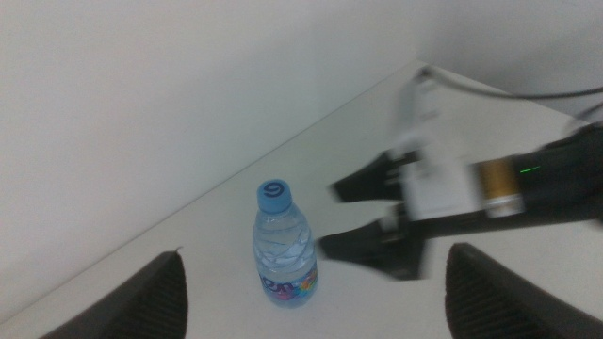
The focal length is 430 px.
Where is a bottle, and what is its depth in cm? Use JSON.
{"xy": [283, 250], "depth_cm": 40.9}
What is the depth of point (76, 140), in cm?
48.1
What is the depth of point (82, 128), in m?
0.479
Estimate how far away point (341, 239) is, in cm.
36.2
